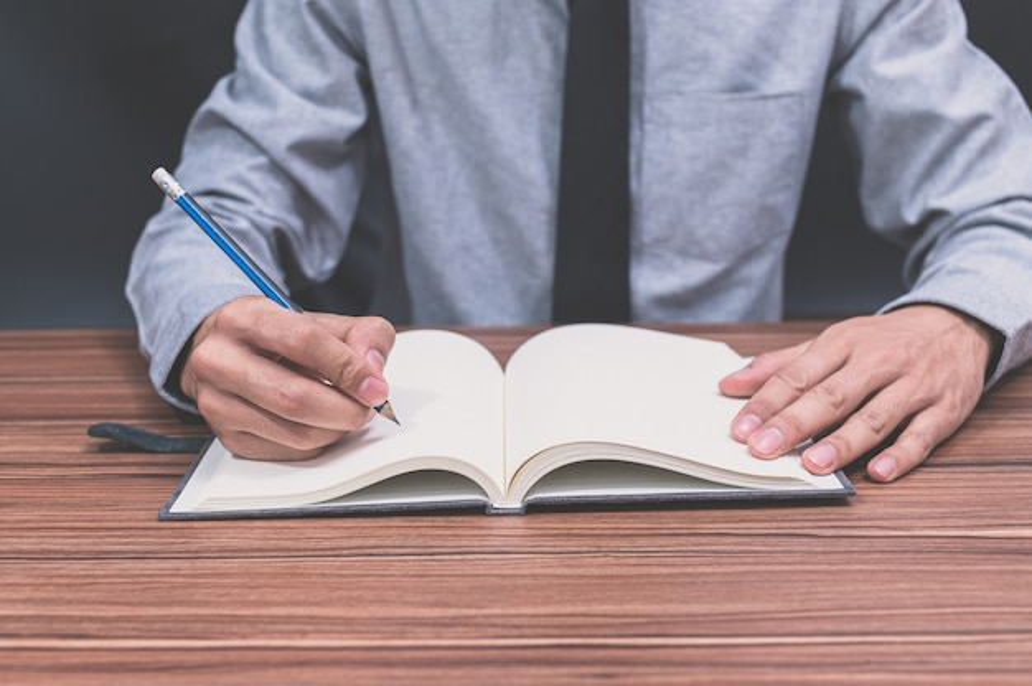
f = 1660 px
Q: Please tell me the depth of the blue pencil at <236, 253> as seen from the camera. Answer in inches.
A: 29.7 inches
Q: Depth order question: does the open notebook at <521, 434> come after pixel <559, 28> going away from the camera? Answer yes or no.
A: no
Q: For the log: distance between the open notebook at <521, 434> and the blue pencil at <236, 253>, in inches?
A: 6.2 inches
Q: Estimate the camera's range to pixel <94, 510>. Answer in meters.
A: 0.718 meters
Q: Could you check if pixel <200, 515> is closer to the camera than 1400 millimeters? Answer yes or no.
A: yes
